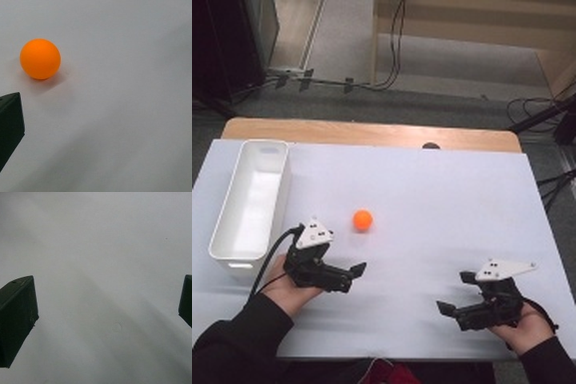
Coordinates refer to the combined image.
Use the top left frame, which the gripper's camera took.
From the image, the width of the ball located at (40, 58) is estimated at 0.038 m.
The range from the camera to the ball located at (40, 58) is 0.164 m.
